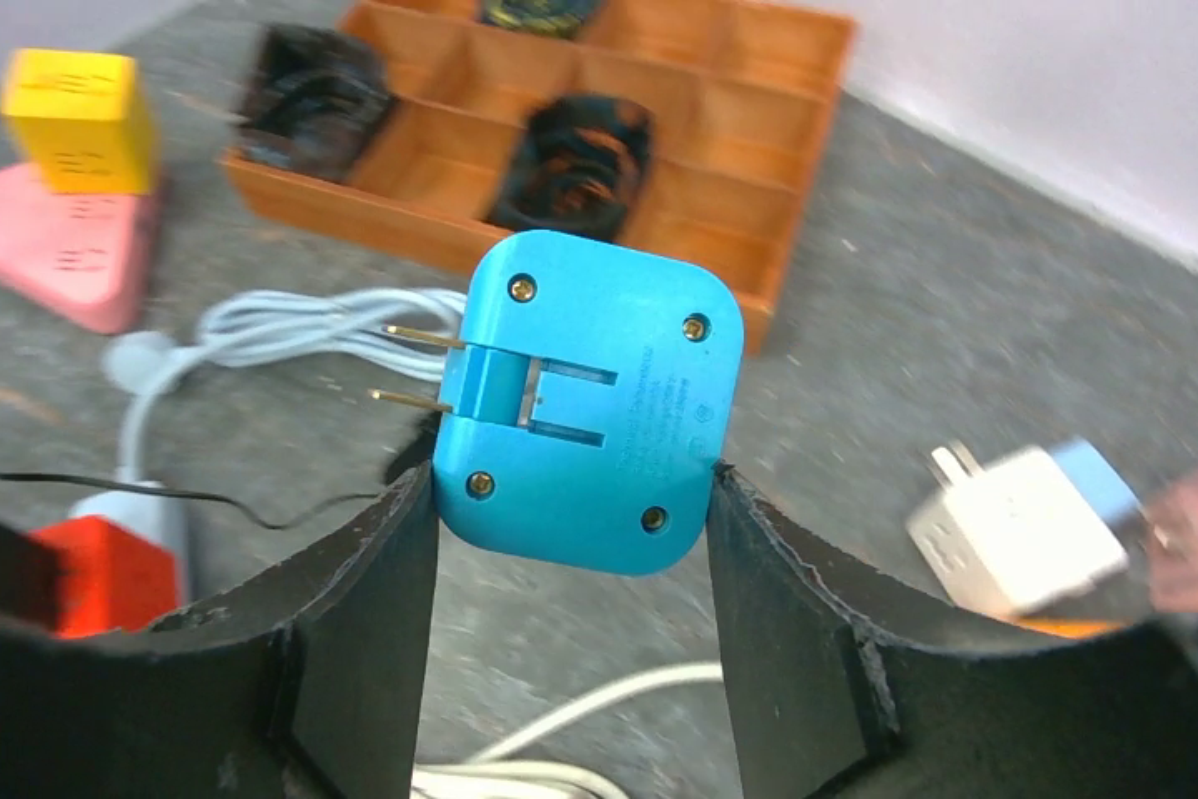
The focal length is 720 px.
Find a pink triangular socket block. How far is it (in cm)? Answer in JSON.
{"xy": [60, 245], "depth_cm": 42.8}
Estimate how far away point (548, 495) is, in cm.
14.3
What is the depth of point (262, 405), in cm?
41.1
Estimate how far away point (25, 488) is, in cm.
39.0
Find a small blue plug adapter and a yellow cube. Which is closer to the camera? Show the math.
Small blue plug adapter: at (594, 365), depth: about 14.3 cm
Yellow cube: at (75, 112), depth: about 40.7 cm
Comparison: 14.3 < 40.7
Closer: small blue plug adapter
